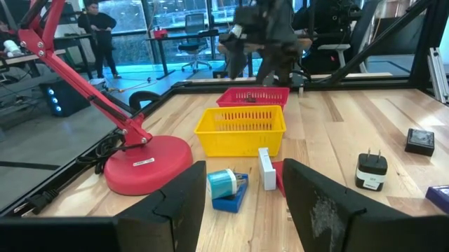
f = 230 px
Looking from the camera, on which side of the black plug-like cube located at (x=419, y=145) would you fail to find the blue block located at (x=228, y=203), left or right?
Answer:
Right
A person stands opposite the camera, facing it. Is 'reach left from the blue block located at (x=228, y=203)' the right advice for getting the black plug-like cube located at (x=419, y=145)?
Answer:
Yes
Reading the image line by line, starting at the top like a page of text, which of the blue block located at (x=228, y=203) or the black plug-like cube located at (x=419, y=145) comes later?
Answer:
The blue block
